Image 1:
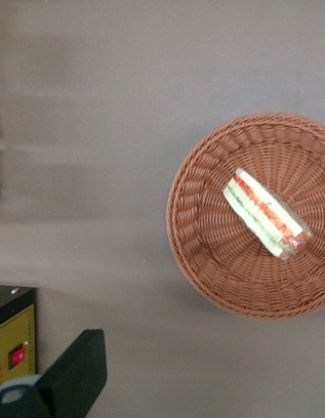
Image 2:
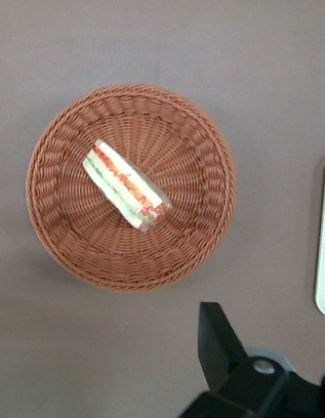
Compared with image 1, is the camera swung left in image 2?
no
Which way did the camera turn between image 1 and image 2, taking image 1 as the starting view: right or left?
right
